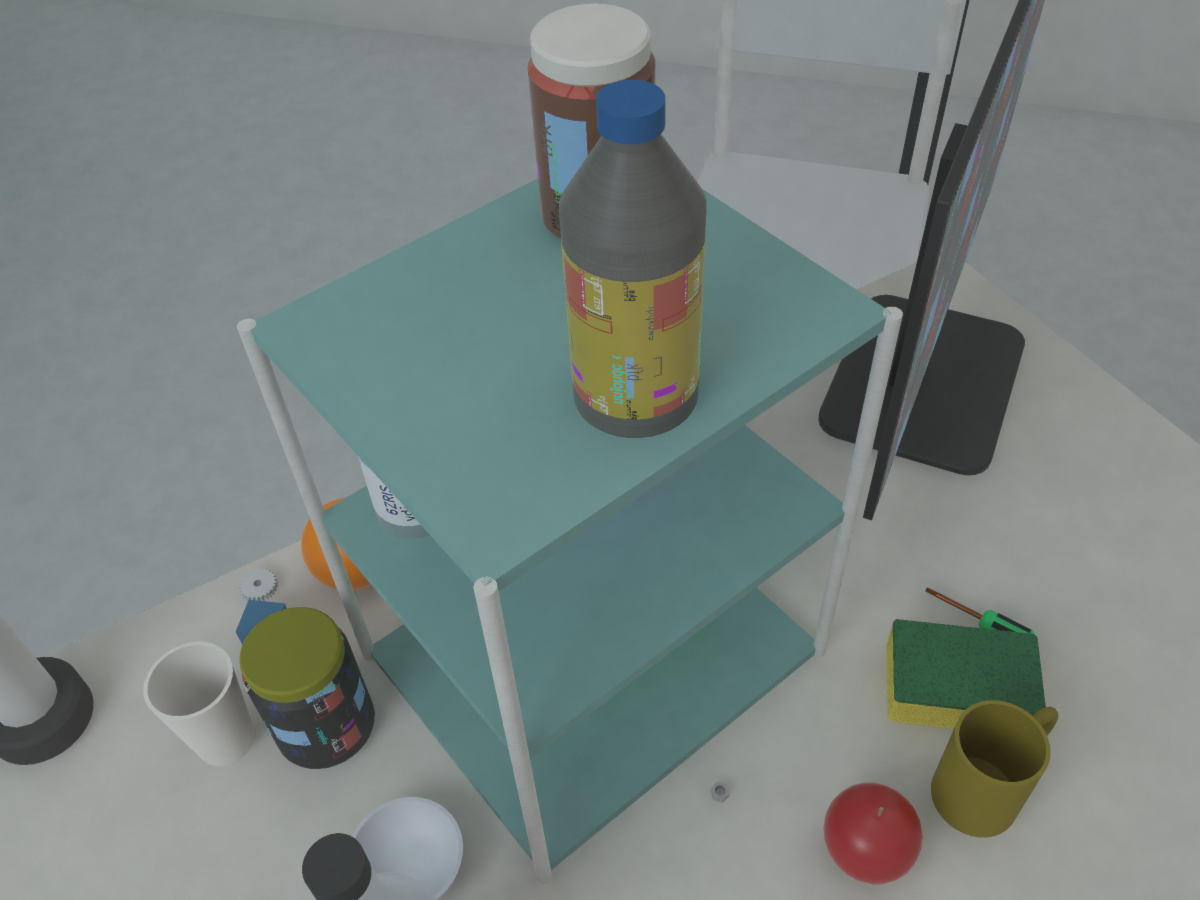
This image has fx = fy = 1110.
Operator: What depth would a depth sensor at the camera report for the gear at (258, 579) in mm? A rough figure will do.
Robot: Looks like 997 mm.
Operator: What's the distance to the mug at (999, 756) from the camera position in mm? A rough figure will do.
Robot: 849 mm from the camera.
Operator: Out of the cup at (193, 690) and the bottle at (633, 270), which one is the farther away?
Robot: The cup lies farther out.
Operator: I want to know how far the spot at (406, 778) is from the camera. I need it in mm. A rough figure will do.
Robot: It's 877 mm away.
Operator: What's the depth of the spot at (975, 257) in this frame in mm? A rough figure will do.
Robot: The camera is 2679 mm from the spot at (975, 257).
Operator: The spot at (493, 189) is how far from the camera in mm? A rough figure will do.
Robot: Roughly 2929 mm from the viewpoint.
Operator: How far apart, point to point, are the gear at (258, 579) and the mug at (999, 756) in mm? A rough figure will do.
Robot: Roughly 642 mm.
